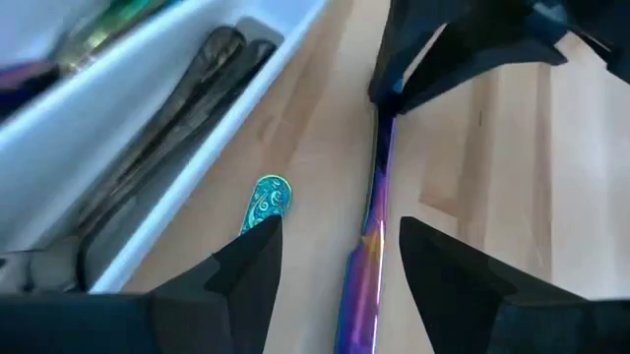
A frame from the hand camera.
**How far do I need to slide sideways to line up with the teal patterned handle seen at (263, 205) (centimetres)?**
3.6 cm left.

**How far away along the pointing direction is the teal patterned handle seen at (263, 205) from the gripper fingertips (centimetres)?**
4.4 cm.

